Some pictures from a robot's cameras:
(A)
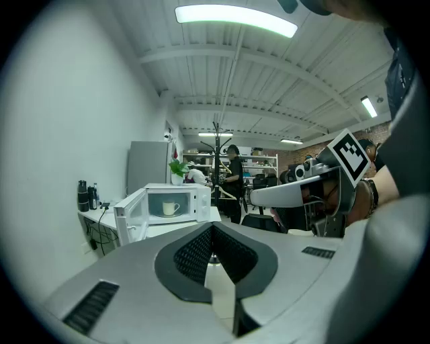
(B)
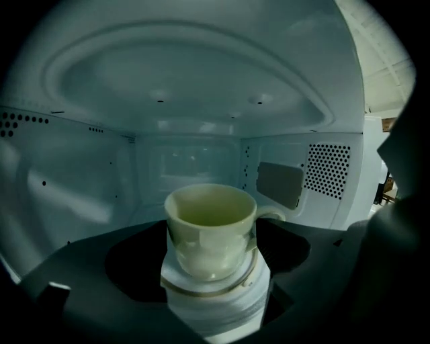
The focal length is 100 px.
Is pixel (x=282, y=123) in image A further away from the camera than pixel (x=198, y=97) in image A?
yes
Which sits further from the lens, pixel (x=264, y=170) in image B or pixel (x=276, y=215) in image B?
pixel (x=264, y=170) in image B
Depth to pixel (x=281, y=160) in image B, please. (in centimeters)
about 16 centimeters
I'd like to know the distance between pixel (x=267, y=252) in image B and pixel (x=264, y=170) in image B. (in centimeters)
about 16 centimeters
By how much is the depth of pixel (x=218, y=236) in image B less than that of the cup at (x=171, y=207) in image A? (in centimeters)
57 centimeters
